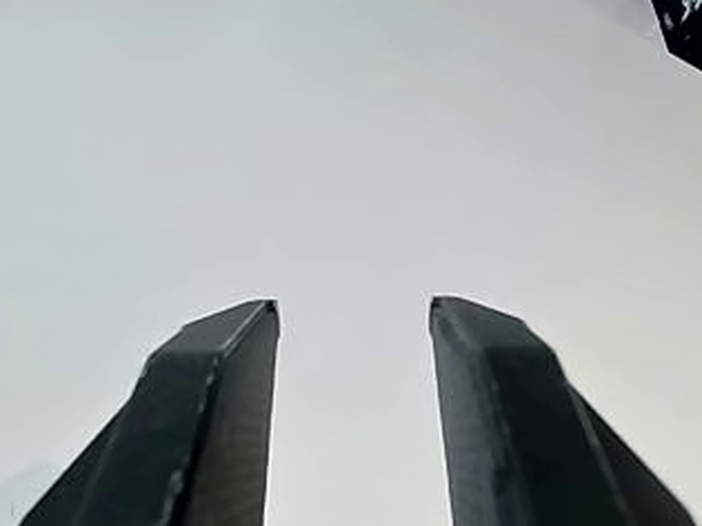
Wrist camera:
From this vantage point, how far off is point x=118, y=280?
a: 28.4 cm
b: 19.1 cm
b: 19.1 cm

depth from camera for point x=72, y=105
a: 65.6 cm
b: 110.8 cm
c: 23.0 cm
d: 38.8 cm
c: 23.0 cm

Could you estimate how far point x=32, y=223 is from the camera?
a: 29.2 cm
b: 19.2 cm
b: 19.2 cm

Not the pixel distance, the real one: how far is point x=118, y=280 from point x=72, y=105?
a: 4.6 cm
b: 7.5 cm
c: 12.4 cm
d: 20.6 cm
b: 7.5 cm

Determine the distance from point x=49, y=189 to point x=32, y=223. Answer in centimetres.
1.5 cm

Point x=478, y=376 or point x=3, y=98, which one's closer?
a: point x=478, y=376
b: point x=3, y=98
a: point x=478, y=376

